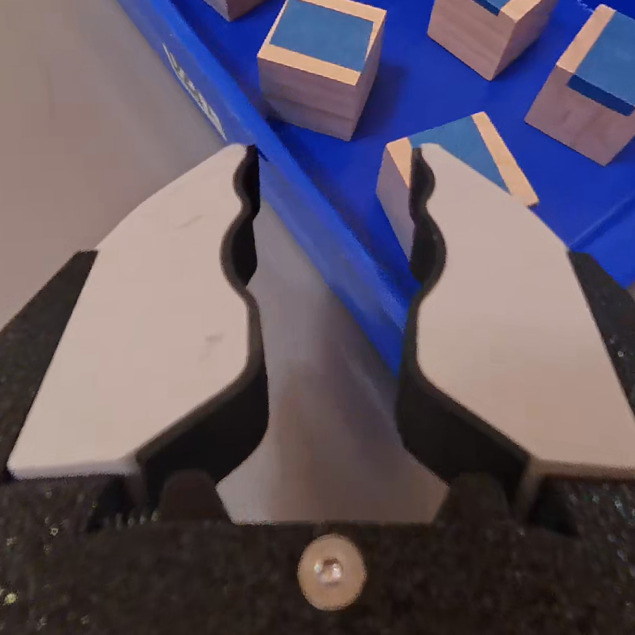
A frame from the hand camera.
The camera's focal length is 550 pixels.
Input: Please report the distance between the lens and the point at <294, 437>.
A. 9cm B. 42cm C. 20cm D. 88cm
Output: C
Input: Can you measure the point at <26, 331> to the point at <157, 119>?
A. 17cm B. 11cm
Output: A
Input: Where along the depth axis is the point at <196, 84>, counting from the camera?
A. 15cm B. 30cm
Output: A
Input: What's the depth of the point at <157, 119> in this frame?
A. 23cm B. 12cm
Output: A
